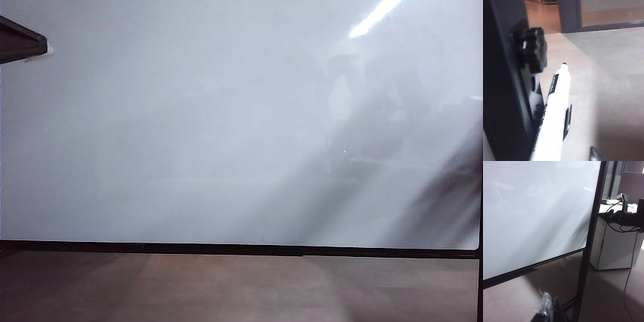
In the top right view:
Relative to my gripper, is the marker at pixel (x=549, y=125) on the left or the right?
right
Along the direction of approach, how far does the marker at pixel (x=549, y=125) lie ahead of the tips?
2.4 cm in the pointing direction.
